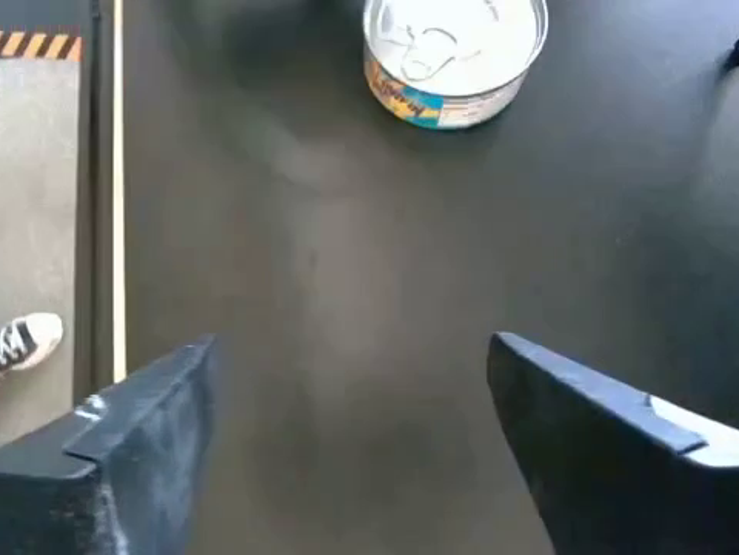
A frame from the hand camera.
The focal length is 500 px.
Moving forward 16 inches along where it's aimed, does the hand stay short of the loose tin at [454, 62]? nope
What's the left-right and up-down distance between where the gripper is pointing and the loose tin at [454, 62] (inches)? 2.1 inches right, then 2.7 inches up
